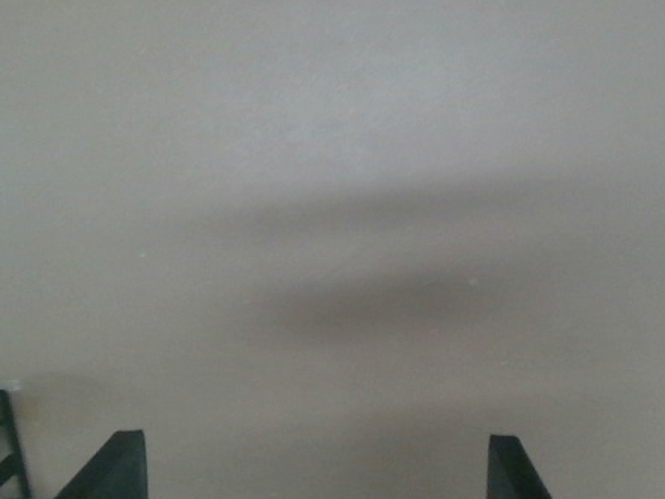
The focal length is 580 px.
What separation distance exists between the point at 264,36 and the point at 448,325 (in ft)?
0.95

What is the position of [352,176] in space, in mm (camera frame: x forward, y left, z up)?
(492, -17, 62)

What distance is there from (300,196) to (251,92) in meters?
0.10

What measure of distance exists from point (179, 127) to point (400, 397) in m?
0.30

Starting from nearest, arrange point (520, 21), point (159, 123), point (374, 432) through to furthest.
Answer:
point (520, 21)
point (159, 123)
point (374, 432)

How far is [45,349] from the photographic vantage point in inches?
21.00

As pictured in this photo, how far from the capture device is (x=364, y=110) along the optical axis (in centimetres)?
48.2

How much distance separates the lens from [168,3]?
0.47 meters

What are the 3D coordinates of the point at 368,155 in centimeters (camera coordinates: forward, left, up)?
(48.8, -3.1, 7.9)

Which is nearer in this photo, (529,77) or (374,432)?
(529,77)

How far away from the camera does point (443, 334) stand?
0.51 meters

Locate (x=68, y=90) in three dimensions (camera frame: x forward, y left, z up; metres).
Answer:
(0.492, 0.221, 0.133)

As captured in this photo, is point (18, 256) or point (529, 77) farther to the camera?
point (18, 256)

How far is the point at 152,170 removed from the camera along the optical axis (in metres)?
0.50

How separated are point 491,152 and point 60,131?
36.4 cm

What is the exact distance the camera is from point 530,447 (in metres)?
0.53

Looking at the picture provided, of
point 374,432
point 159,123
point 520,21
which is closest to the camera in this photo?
point 520,21

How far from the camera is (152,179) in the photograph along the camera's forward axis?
50.1cm

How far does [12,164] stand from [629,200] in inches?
20.82

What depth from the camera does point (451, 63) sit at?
47.1 centimetres

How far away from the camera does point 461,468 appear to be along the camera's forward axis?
0.53 m

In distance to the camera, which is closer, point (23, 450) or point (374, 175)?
point (374, 175)

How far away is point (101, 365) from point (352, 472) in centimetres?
24.7
